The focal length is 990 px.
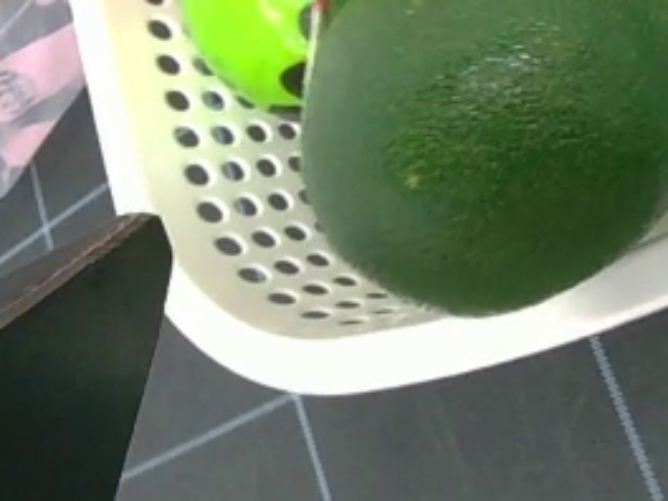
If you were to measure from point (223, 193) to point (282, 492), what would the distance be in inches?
4.64

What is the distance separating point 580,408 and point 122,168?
5.53 inches

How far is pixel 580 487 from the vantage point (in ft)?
0.91

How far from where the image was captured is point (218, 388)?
14.39 inches

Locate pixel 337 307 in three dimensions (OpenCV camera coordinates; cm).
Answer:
(0.1, 1.4, 25.4)

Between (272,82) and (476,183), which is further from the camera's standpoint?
(272,82)

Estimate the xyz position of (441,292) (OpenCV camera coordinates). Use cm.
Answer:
(1.8, 0.7, 16.7)

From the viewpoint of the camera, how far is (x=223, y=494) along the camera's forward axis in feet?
1.19

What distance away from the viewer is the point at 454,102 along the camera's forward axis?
0.479 feet

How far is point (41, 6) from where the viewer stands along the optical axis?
1.190 feet

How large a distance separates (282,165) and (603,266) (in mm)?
146

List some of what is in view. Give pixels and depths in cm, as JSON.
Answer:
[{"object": "dark green fruit", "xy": [509, 137], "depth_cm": 14.3}]

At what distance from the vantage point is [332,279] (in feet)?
0.89

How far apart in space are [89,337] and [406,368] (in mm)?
94

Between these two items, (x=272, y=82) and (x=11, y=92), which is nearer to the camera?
(x=272, y=82)

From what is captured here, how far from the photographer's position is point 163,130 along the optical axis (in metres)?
0.27

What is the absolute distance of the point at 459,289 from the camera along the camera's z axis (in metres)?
0.17

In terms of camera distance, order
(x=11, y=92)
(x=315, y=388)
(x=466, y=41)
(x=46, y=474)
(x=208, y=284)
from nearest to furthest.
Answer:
(x=46, y=474), (x=466, y=41), (x=315, y=388), (x=208, y=284), (x=11, y=92)
